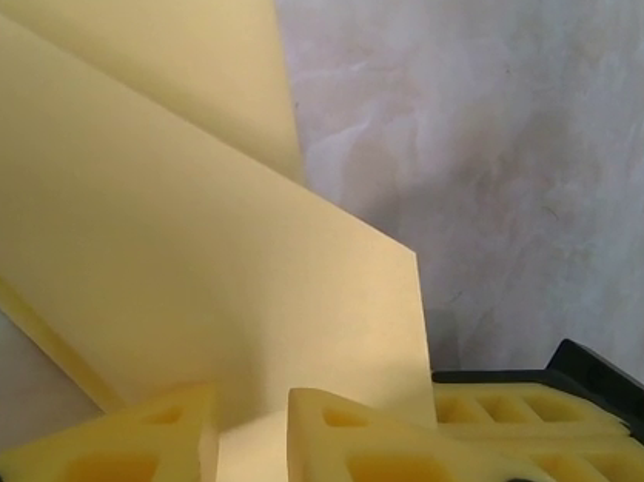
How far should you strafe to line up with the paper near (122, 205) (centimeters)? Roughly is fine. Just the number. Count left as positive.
2
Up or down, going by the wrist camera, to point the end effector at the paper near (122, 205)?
up
